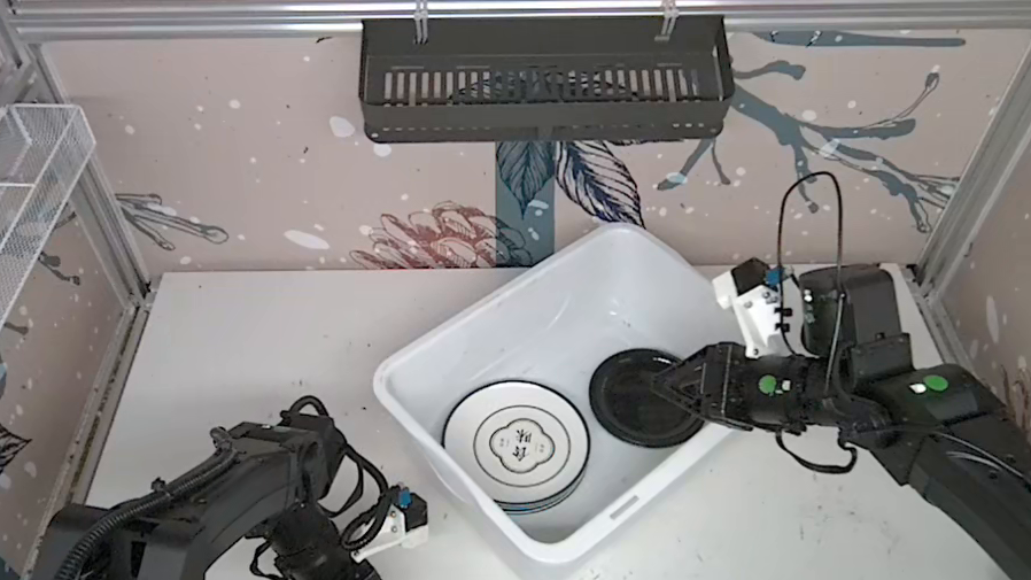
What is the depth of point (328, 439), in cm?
82.1
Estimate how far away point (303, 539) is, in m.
0.764
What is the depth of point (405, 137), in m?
0.927
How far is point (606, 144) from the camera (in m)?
1.126
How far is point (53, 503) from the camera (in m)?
1.062
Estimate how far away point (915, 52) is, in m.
1.003
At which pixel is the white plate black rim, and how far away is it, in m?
(522, 441), 1.025 m
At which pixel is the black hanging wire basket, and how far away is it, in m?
(419, 80), 0.956 m
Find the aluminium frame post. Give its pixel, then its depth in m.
(31, 78), 0.981 m
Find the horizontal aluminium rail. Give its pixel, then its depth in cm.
(561, 9), 96.4 cm
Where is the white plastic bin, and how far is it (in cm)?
(609, 293), 112.7 cm
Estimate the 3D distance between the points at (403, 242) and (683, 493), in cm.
54.5
